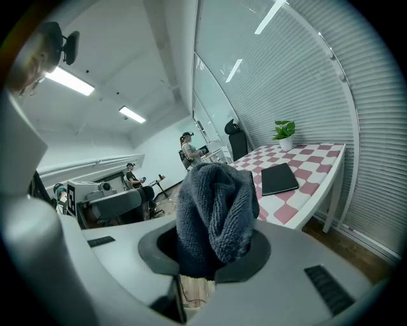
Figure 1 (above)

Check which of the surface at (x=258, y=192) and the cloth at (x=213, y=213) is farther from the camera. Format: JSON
{"estimate": "surface at (x=258, y=192)"}
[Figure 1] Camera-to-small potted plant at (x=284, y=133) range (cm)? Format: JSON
{"estimate_cm": 52.7}
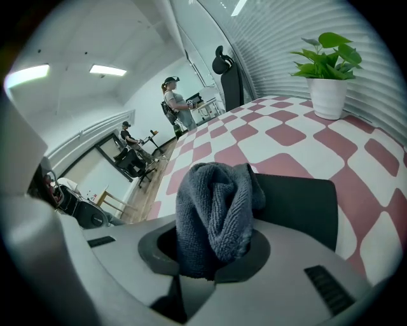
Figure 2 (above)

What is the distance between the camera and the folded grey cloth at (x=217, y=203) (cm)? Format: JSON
{"estimate_cm": 6.7}
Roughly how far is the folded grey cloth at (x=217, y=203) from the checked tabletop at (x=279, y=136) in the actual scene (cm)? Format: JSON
{"estimate_cm": 20.7}
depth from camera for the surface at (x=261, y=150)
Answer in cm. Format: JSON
{"estimate_cm": 17.3}
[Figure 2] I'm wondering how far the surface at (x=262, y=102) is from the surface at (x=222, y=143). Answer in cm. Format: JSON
{"estimate_cm": 36.5}
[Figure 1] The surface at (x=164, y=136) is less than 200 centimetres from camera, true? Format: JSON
{"estimate": false}
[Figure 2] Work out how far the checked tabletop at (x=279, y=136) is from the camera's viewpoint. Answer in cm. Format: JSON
{"estimate_cm": 17.3}
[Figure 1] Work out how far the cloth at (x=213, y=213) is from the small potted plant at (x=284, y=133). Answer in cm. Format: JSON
{"estimate_cm": 74.9}
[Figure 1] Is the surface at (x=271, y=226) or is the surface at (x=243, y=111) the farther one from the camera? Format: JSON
{"estimate": "surface at (x=243, y=111)"}
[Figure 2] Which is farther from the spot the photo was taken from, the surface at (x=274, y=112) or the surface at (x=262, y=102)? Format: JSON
{"estimate": "surface at (x=262, y=102)"}
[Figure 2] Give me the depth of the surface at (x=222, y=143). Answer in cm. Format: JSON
{"estimate_cm": 26.8}
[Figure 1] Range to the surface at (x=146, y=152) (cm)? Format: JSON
{"estimate_cm": 387.2}
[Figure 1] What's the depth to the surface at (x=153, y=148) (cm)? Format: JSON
{"estimate_cm": 390.8}
